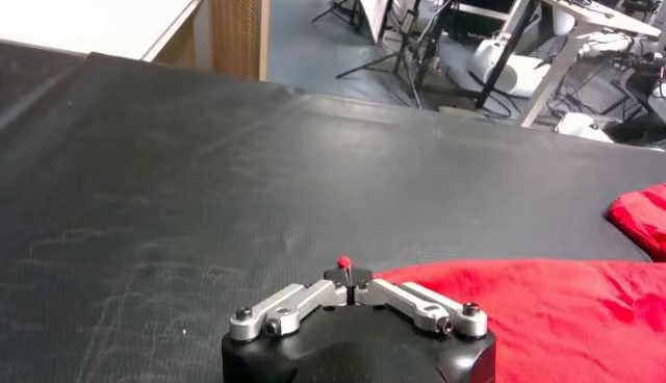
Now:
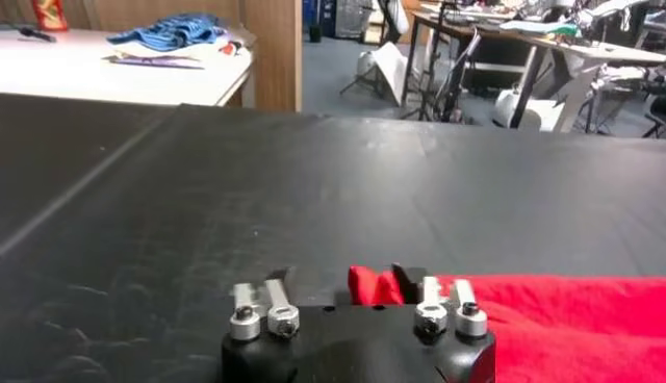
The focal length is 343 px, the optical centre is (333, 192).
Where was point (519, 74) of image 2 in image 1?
[502, 22]
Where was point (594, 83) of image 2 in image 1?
[581, 49]
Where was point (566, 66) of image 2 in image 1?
[552, 20]
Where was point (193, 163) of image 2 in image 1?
[97, 170]
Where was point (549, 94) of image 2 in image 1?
[530, 50]
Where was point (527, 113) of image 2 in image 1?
[505, 69]
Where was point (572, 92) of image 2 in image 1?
[560, 57]
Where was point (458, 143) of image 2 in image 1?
[461, 145]
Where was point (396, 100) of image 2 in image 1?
[373, 37]
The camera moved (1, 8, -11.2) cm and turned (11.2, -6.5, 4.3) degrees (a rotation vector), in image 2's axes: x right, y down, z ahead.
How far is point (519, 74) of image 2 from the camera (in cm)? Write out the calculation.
Same point in image 1: (502, 22)
Lens distortion: small
Without the rotation = (502, 22) rotated by (-11.2, 6.5, -4.3) degrees = (527, 79)
Shift in x = 527 - 519 = 8 px, too small to triangulate
Depth ~ 360.0 cm
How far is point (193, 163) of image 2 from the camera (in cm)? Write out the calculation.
Same point in image 1: (97, 170)
Lens distortion: small
Without the rotation = (97, 170) rotated by (-11.2, 6.5, -4.3) degrees = (150, 252)
Shift in y = 252 - 163 = 89 px
Pixels from centre = 252 - 192 = 60 px
Depth = (focal length * move down - pixels from centre * move ahead) / shift = (343 * 8 - 60 * (-11.2)) / 89 = (2744 - (-672)) / 89 = 3416 / 89 = 38.4 cm
